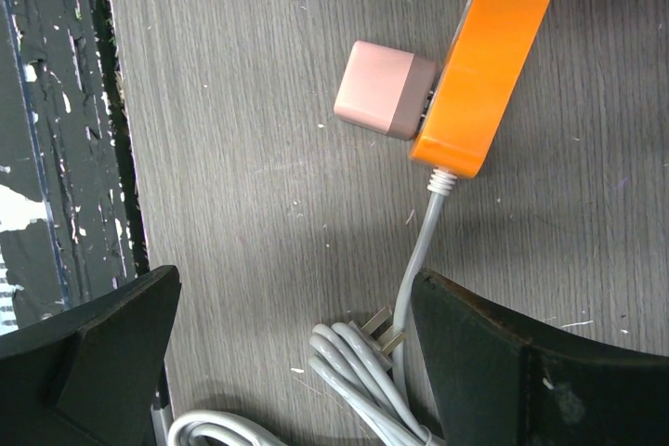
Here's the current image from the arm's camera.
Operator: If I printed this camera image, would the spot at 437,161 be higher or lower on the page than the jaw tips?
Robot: higher
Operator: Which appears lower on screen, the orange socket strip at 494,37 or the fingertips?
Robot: the fingertips
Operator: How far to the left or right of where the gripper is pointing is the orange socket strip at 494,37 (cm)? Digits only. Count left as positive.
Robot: -8.9
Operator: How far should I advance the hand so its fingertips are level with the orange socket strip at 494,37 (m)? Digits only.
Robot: 0.095
